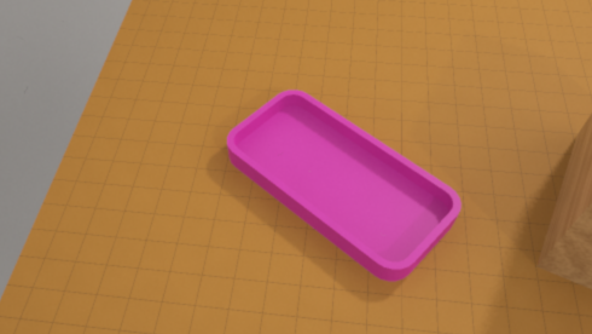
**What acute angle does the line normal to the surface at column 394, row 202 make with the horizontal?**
90°

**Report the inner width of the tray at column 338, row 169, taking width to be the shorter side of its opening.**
4.7 centimetres

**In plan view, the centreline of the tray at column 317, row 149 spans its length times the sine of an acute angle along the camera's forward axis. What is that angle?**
43°

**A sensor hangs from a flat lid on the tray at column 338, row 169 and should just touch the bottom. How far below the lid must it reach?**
0.8 centimetres

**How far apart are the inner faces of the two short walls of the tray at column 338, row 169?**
10.4 centimetres

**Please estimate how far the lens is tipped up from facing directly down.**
38°

